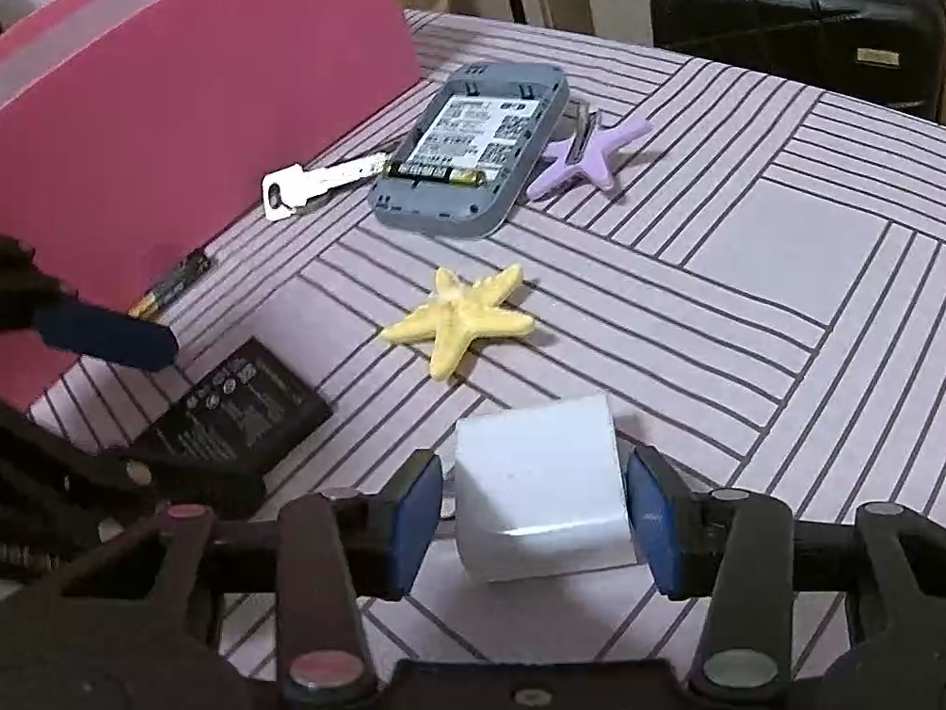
To get to the white charger plug in this view, which way must the black suitcase at x=805, y=29 slide, left or right?
A: left
B: right
A
To end up at the white charger plug, does the black suitcase at x=805, y=29 have to move farther from the camera or closer to it?
A: closer
B: farther
A
With the black suitcase at x=805, y=29 as the fixed target, is the white charger plug moved down or up in the image?
A: down
B: up
B
Is the white charger plug too wide to grasp if the fingers open to 1 centimetre?
A: No
B: Yes
B
